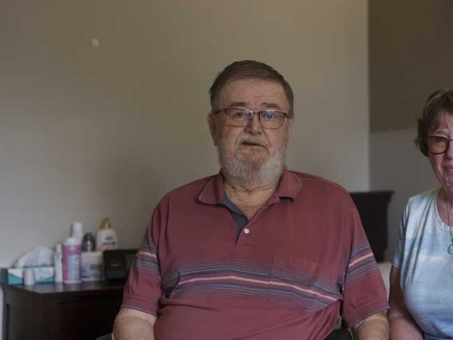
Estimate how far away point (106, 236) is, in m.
2.795
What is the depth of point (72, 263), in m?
2.650
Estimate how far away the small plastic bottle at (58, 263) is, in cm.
264.8
